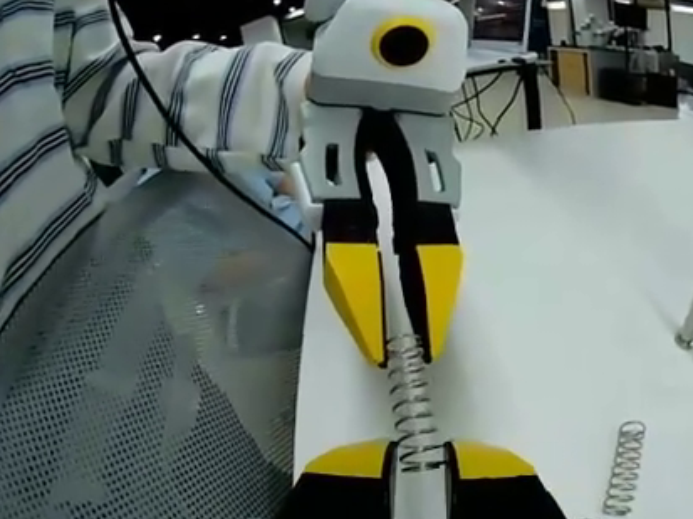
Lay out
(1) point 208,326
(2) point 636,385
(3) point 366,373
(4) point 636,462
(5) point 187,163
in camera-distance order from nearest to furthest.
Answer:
1. (4) point 636,462
2. (2) point 636,385
3. (3) point 366,373
4. (1) point 208,326
5. (5) point 187,163

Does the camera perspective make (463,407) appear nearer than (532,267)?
Yes

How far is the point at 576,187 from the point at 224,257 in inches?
15.59

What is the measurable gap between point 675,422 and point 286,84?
344mm

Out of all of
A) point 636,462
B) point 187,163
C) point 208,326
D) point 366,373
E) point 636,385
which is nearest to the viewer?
point 636,462

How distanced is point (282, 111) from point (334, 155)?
4.79 inches

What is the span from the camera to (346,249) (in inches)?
5.41

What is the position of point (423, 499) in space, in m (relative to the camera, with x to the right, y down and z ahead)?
(0.035, 0.122, 0.148)

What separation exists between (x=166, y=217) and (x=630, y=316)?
14.94 inches

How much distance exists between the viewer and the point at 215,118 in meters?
0.263

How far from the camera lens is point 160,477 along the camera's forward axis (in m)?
0.155

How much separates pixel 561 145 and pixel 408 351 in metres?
0.527

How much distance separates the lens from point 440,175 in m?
0.165

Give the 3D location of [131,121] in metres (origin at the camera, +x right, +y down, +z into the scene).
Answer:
(-0.200, -0.125, 0.263)

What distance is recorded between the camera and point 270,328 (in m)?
0.299

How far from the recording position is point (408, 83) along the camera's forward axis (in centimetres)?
15.7

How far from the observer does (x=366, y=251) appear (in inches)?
5.43

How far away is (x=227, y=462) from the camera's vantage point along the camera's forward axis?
0.646ft

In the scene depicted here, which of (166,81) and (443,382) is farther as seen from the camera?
(166,81)

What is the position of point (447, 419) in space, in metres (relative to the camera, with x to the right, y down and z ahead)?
(0.056, 0.092, 0.184)

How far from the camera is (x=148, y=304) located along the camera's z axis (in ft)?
0.754

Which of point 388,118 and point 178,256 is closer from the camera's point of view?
point 388,118

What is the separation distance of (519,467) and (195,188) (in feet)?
1.108
